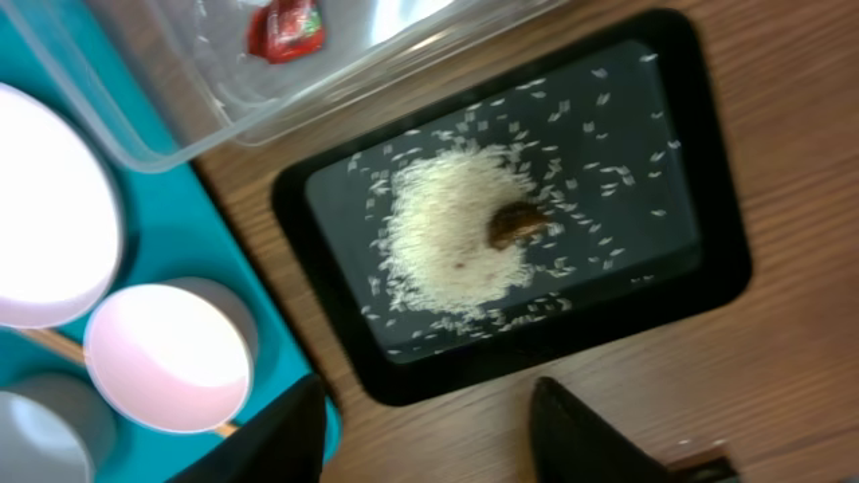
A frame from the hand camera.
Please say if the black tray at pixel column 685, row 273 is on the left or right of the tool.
Right, no doubt.
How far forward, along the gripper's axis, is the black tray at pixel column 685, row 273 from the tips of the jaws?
That'd be 20.2 centimetres.
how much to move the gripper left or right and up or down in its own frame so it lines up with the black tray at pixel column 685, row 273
It's 18.5 centimetres to the right and 7.9 centimetres down in the gripper's frame.
